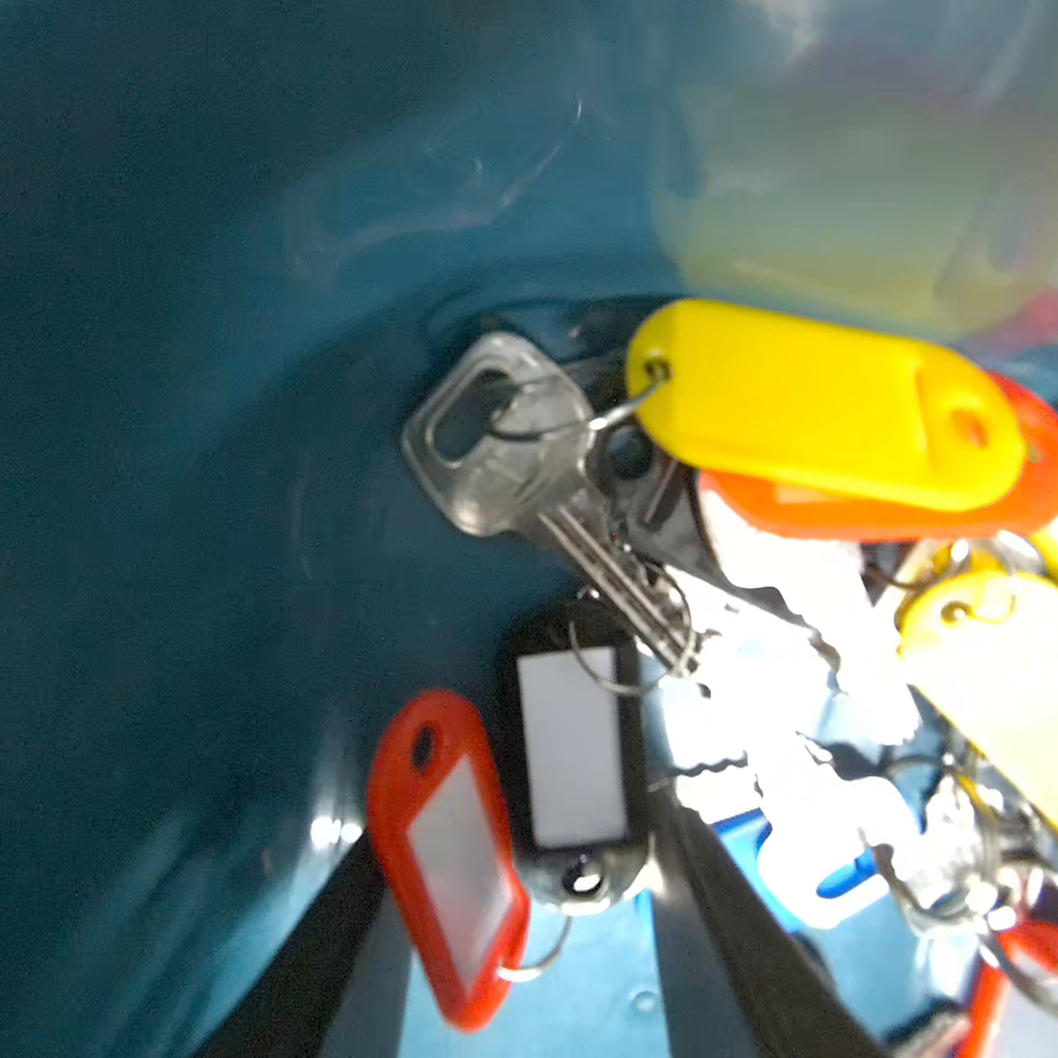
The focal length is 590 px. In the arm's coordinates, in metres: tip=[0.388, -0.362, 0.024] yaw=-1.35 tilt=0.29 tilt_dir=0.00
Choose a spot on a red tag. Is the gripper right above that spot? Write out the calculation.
Red tag: pixel (435, 795)
Going straight down, the gripper lands at: (521, 844)
Gap right in the picture ≈ -0.012 m
Gap up in the picture ≈ 0.019 m
Picture right, in the arm's axes = (cos(yaw), sin(yaw)) = (cos(-1.35), sin(-1.35)) = (0.219, -0.976)
Picture up, in the arm's axes = (-sin(yaw), cos(yaw)) = (0.976, 0.219)
Move = gap right * picture right + gap up * picture up = -0.012 * (0.219, -0.976) + 0.019 * (0.976, 0.219) = (0.016, 0.016) m
New position = tip + move = (0.388, -0.362) + (0.016, 0.016) = (0.404, -0.346) m
Length of the move = sqrt(0.016^2 + 0.016^2) = 0.023 m
Lined up (within 0.02 m)? 0.023 >= 0.02, so no
